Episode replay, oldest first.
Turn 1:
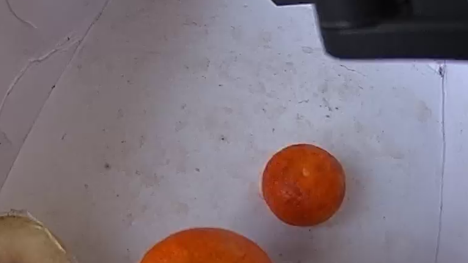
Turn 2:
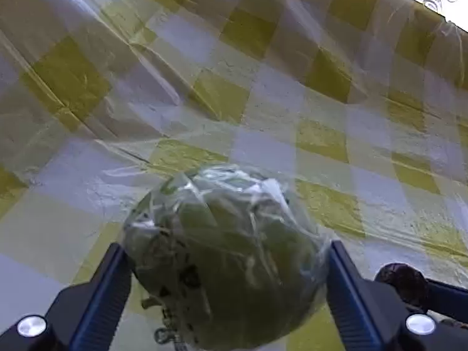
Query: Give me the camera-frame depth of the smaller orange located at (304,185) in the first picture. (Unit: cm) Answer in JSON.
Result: {"result_cm": 15.5}
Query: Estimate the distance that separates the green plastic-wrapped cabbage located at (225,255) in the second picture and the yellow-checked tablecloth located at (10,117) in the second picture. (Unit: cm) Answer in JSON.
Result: {"result_cm": 20.7}
